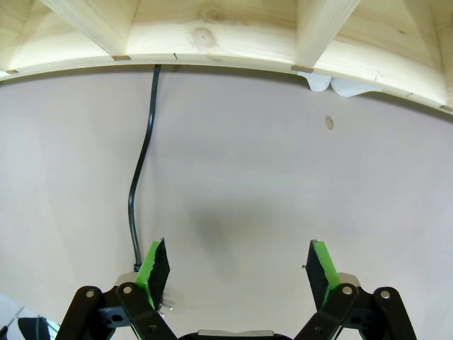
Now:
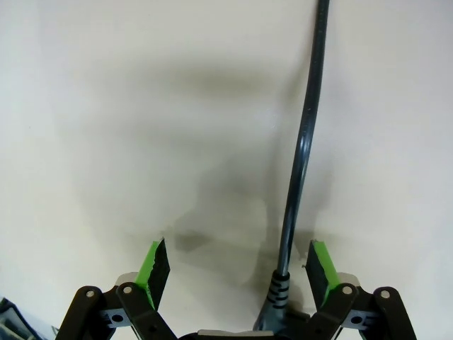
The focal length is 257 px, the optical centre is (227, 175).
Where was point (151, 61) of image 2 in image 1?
[85, 168]
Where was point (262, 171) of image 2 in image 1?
[127, 214]
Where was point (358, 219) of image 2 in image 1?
[175, 238]
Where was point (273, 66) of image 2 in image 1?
[128, 169]
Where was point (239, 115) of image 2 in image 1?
[117, 191]
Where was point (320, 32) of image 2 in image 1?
[143, 153]
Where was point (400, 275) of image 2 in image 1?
[218, 276]
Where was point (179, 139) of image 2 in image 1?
[96, 201]
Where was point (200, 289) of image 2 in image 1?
[110, 275]
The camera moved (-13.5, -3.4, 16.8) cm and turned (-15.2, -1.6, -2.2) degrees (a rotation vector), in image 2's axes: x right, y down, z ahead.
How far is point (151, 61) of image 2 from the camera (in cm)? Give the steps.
In image 1: (85, 168)
Lens distortion: too large to triangulate
Depth ≈ 12.7 cm
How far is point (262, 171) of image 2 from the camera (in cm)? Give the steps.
In image 1: (127, 214)
Lens distortion: too large to triangulate
Depth ≈ 13.9 cm
